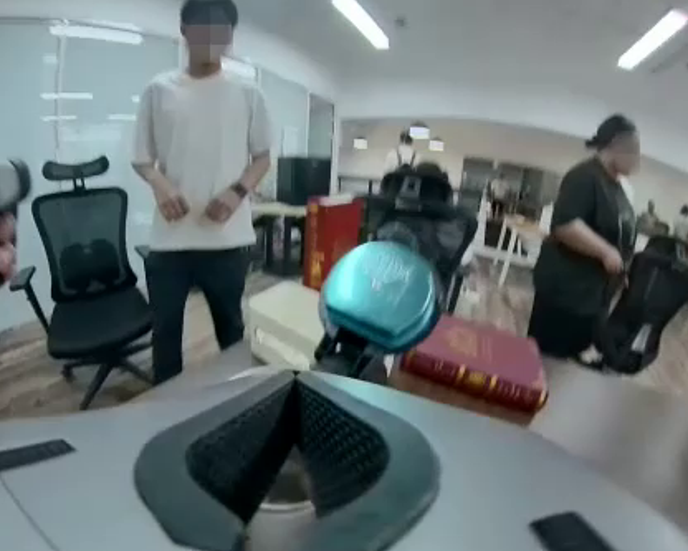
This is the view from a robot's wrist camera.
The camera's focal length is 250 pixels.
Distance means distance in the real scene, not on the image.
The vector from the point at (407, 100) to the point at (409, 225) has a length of 4.04 metres.
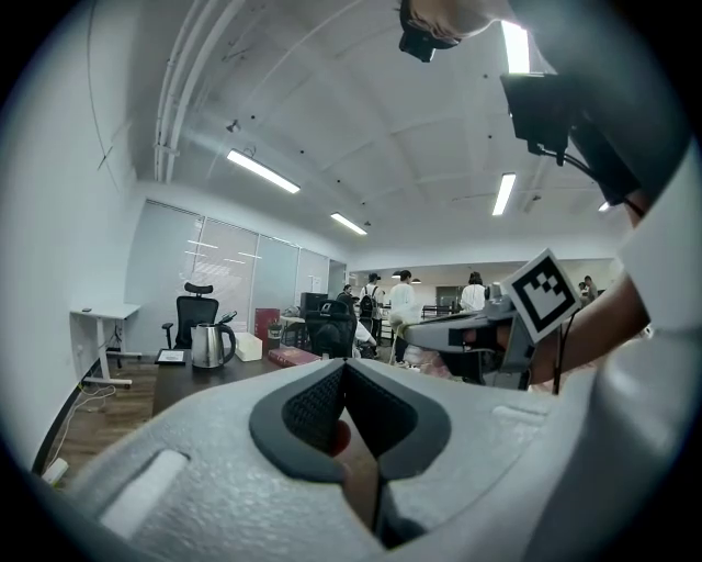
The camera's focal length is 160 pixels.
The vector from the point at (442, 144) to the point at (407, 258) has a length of 3.22 metres.
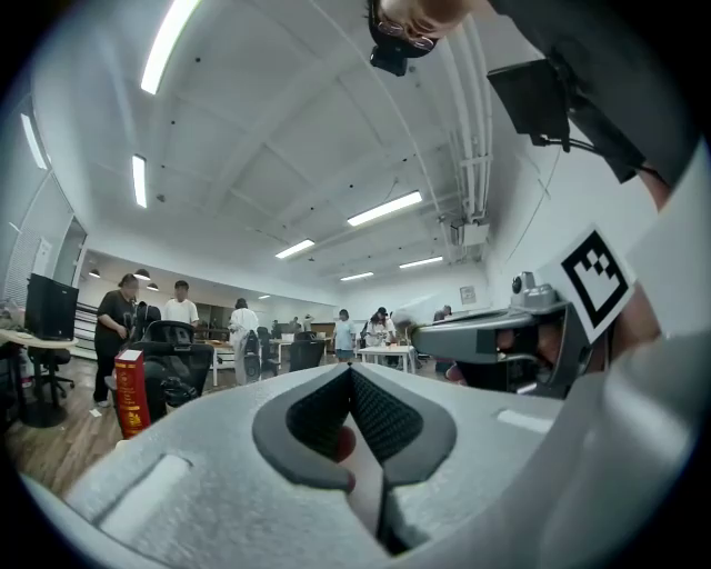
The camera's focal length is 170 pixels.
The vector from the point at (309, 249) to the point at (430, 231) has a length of 3.54 metres.
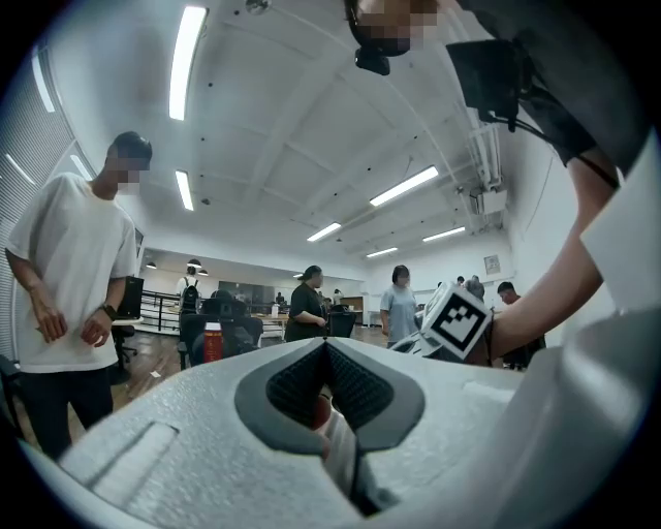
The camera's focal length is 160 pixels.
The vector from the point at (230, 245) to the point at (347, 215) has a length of 3.67 metres.
